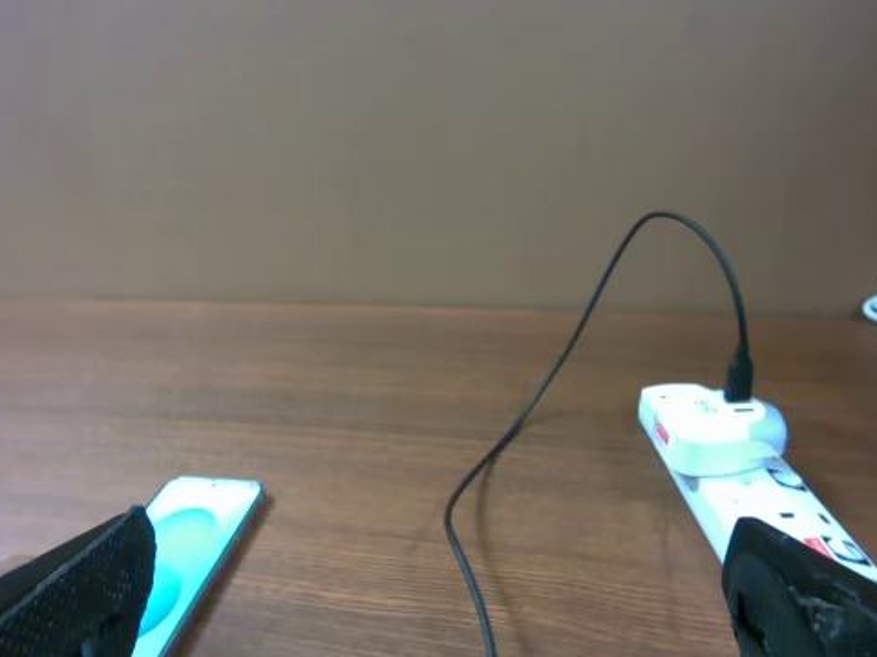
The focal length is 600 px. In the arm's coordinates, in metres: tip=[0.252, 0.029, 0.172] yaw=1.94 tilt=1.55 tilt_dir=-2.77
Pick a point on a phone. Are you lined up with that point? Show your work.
Phone: at (200, 510)
Spot straight below the gripper: below the image
Error right in the image ≈ -0.155 m
Error up in the image ≈ 0.206 m
Image right, in the arm's axes = (cos(yaw), sin(yaw)) = (cos(1.94), sin(1.94)) = (-0.361, 0.933)
Image up, in the arm's axes = (-sin(yaw), cos(yaw)) = (-0.933, -0.361)
Move = error right · image right + error up · image up = -0.155 · (-0.361, 0.933) + 0.206 · (-0.933, -0.361) = (-0.136, -0.219) m
Target = tip + move = (0.252, 0.029) + (-0.136, -0.219) = (0.116, -0.190) m
Distance to move = √((-0.136)² + (-0.219)²) = 0.258 m
Lined up (within 0.02 m)? 0.258 ≥ 0.02, so no
